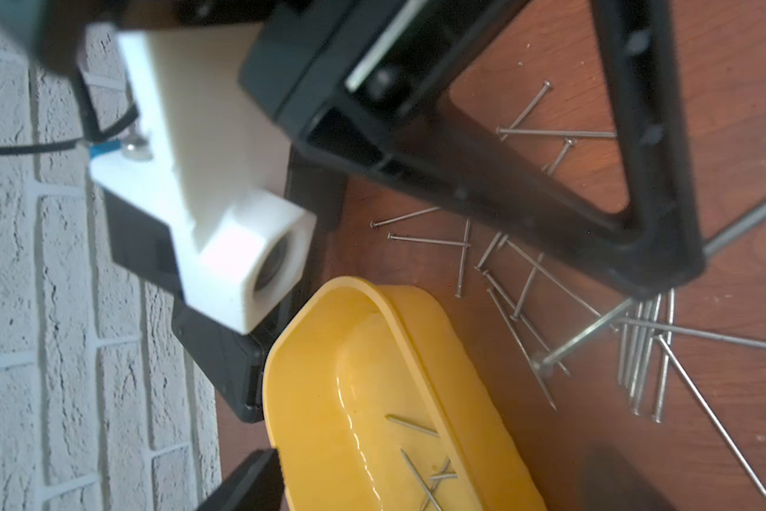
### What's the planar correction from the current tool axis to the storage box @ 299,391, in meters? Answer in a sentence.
In the gripper's frame, pointing the fingers straight at the storage box @ 299,391 calls for a shift of 0.105 m left and 0.154 m down.

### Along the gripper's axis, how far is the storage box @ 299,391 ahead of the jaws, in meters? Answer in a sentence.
Counting only the direction the gripper points, the storage box @ 299,391 is ahead of the jaw tips by 0.163 m.

